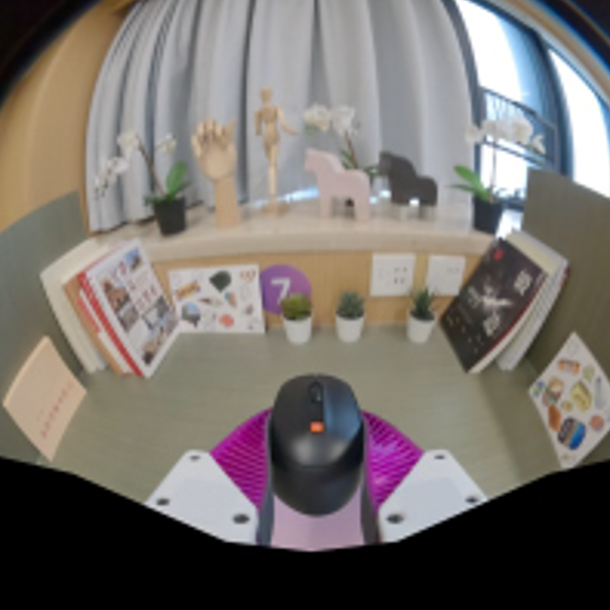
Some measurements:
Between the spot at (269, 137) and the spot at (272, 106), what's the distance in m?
~0.082 m

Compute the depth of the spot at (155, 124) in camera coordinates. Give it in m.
~0.615 m

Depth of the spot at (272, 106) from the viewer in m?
~0.496 m

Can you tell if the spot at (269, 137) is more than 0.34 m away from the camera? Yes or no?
Yes

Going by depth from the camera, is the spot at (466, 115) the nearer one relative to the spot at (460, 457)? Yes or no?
No

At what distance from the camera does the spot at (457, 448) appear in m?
~0.309 m

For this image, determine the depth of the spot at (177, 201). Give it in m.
~0.535 m

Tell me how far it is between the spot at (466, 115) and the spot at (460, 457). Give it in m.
~0.974 m

